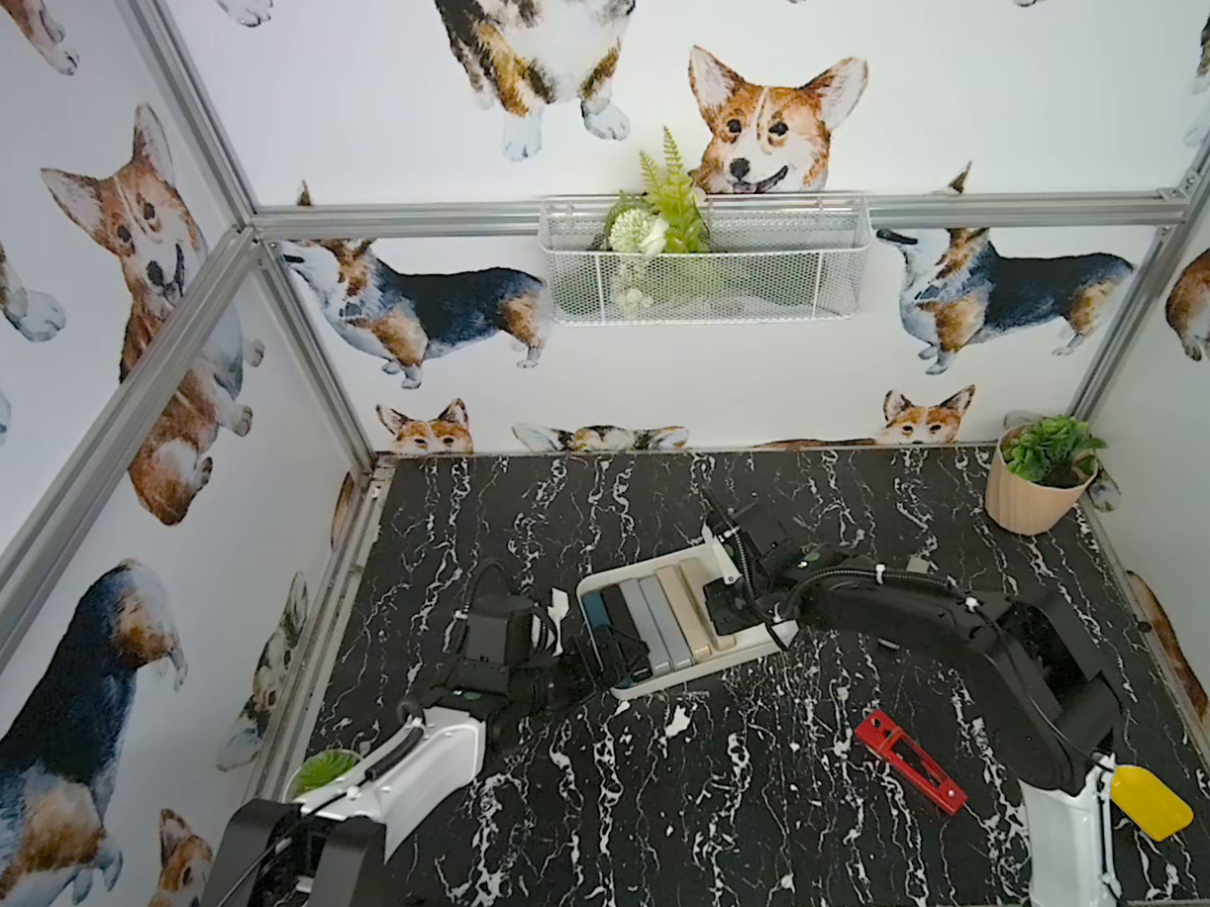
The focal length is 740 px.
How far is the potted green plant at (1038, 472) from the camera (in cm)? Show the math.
Physical size ≈ 18.5 cm
Edge pixels: (1003, 528), (1073, 416)
Size in the image = √((1073 - 1003)² + (528 - 416)²) = 132 px
Distance = focal length · physical size / size in the image = 740 · 18.5 / 132 = 103.7 cm
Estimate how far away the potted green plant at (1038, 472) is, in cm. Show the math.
Physical size ≈ 13.4 cm
Edge pixels: (996, 446), (1080, 498)
Size in the image = √((1080 - 996)² + (498 - 446)²) = 99 px
Distance = focal length · physical size / size in the image = 740 · 13.4 / 99 = 100.2 cm
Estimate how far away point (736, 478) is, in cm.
120.9
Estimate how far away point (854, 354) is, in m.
1.153
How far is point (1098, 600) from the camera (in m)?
1.056
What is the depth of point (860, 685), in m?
0.969
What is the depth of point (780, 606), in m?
0.712
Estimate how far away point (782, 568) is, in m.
0.774
